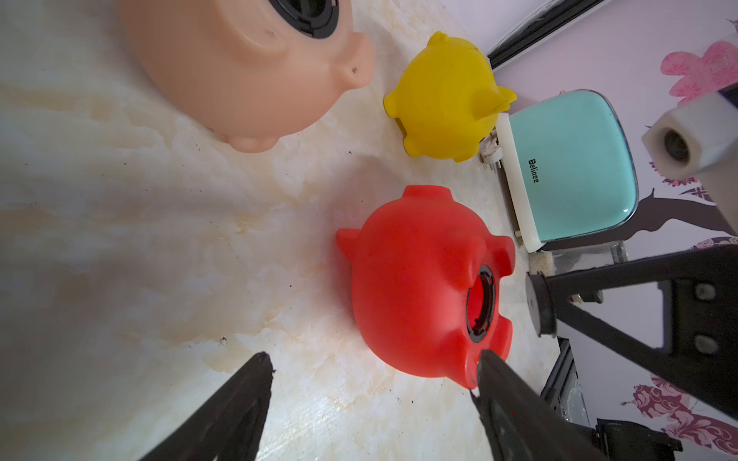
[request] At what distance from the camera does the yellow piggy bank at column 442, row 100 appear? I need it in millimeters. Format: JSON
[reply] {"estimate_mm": 252}
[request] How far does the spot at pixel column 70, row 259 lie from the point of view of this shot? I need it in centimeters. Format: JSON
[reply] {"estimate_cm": 10.8}
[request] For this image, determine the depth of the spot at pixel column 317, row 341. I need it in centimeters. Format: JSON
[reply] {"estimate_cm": 17.8}
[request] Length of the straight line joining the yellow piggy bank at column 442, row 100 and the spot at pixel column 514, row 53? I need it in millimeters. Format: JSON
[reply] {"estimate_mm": 658}
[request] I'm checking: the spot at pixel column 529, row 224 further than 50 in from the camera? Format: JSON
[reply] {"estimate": false}
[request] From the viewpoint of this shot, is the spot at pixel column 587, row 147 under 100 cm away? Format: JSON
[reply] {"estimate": true}
